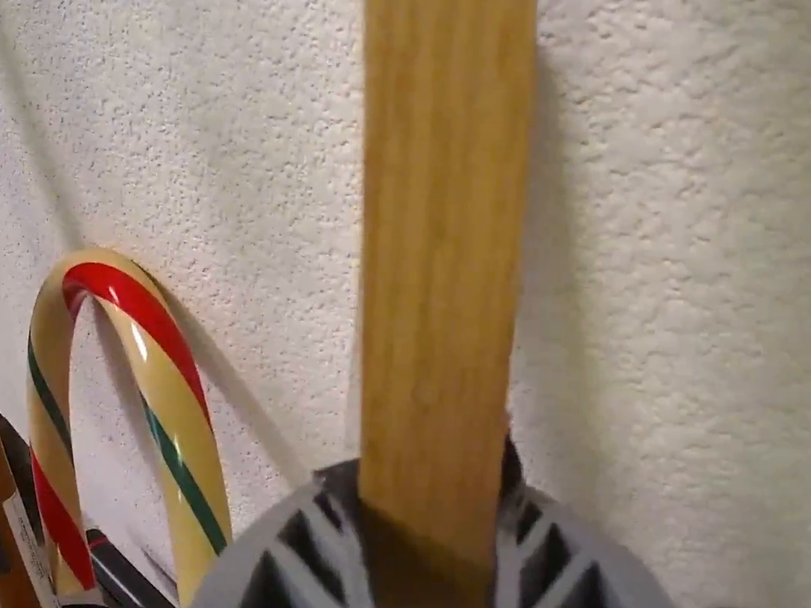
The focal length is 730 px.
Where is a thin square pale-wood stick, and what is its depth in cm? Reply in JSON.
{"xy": [451, 32], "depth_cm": 8.9}
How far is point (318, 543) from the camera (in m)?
0.10
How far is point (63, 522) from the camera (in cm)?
39.7
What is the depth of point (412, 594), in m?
0.11
